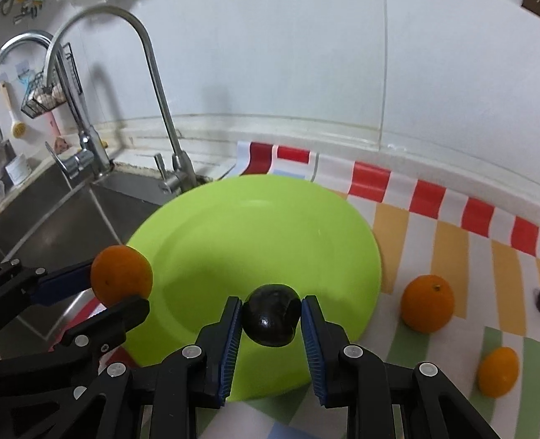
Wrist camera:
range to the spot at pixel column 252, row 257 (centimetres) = 21.1
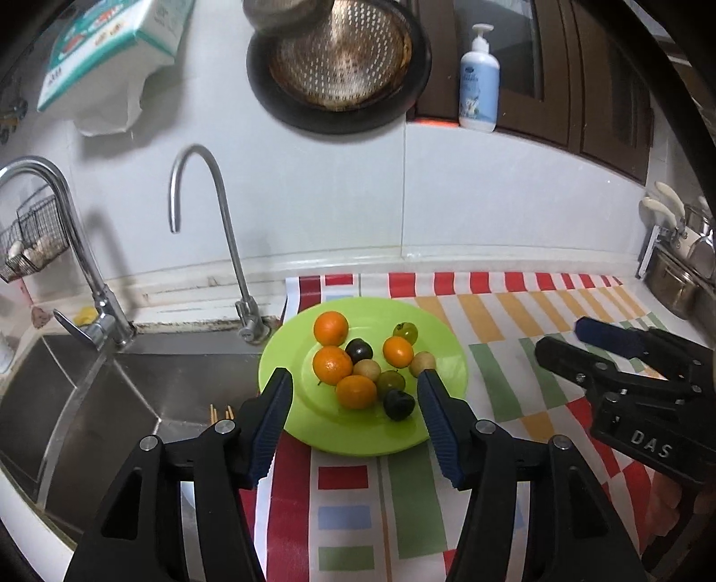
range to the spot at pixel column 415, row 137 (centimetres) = 31.4
